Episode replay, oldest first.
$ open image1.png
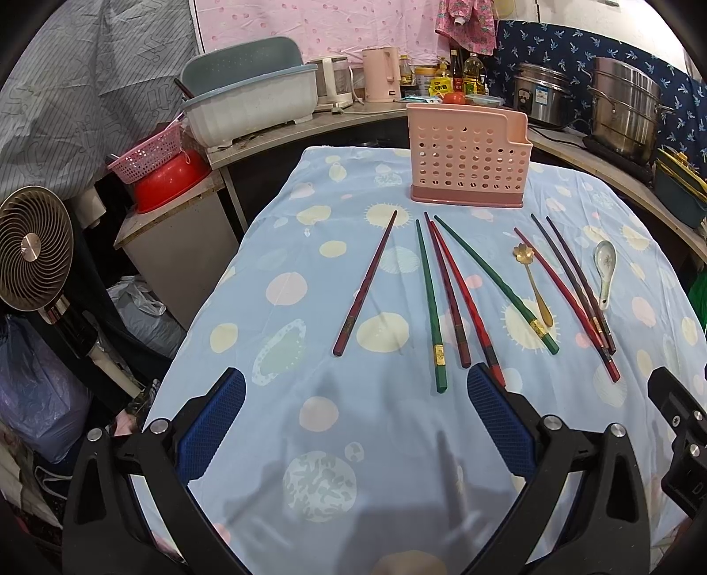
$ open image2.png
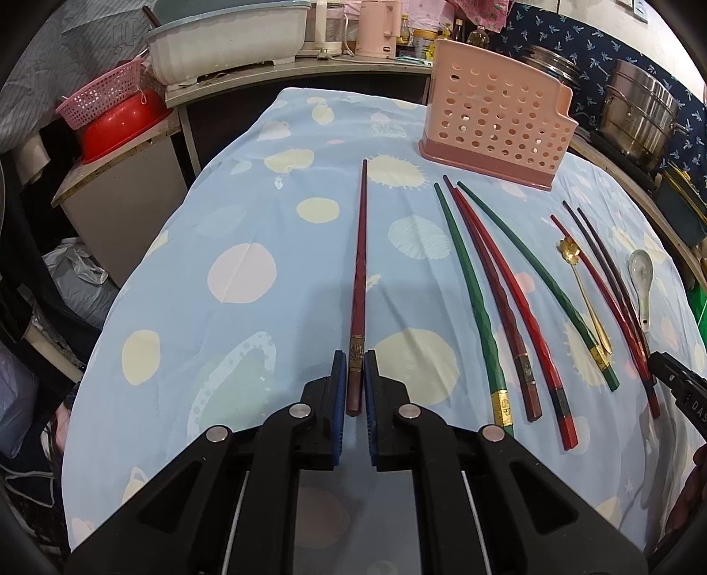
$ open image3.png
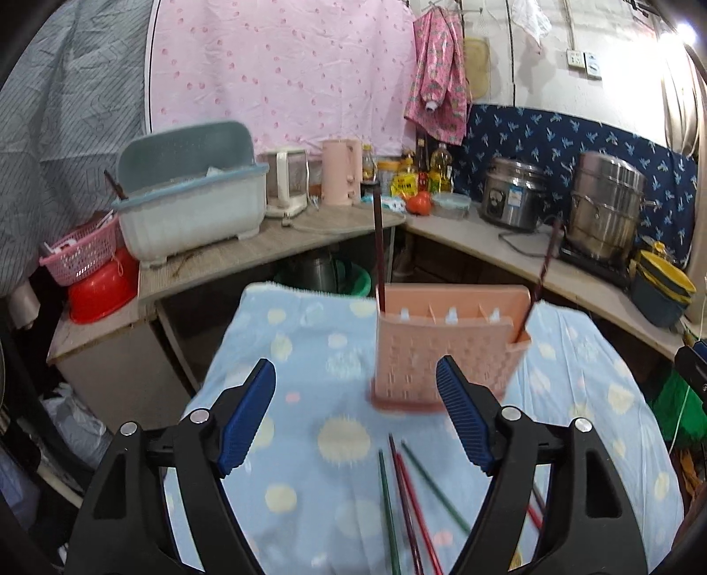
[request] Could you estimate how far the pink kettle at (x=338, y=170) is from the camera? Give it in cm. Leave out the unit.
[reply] 89.3
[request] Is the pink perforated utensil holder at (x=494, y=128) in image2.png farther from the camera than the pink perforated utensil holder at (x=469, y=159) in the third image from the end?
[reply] no
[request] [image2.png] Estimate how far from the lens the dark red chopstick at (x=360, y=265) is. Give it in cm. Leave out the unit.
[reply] 17.3
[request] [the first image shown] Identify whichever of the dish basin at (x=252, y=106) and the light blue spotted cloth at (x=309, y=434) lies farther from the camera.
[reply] dish basin
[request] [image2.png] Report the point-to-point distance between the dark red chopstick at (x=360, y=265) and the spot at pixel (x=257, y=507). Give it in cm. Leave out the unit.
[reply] 14.8
